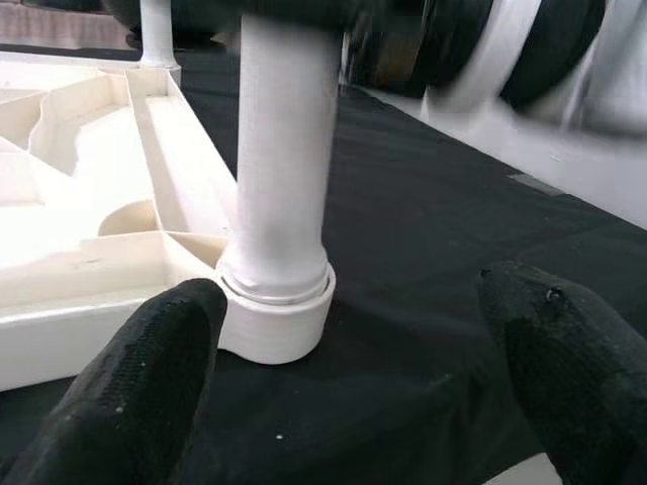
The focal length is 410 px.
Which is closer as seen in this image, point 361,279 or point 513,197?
point 361,279

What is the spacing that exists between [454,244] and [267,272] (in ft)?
0.59

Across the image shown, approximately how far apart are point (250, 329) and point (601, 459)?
0.398ft

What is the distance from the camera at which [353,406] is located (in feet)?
0.53

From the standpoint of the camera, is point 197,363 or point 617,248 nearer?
point 197,363

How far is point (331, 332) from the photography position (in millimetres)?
192

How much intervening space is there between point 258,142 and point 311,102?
22 millimetres

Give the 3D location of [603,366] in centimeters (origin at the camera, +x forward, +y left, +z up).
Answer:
(6.2, -4.1, -1.8)

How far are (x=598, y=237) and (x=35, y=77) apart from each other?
52.5 cm

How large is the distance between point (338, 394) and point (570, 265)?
226mm

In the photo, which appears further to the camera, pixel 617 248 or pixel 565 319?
pixel 617 248

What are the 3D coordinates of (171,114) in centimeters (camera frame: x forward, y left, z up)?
(37.3, 13.8, 11.5)

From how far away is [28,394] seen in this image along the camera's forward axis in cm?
14.3

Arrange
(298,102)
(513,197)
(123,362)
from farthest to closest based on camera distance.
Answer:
(513,197) → (298,102) → (123,362)

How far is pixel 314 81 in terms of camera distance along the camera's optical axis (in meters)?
0.12

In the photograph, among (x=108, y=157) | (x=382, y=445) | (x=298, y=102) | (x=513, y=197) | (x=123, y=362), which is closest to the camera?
(x=123, y=362)

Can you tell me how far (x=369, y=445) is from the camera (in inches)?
6.16

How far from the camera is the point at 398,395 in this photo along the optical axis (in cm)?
17.0

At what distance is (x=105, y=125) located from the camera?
340 millimetres

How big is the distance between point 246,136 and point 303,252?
4.7 cm

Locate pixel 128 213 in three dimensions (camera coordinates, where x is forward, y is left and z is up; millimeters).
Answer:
(183, 86, 13)

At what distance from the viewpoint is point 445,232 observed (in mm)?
308

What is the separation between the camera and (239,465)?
13.6 cm
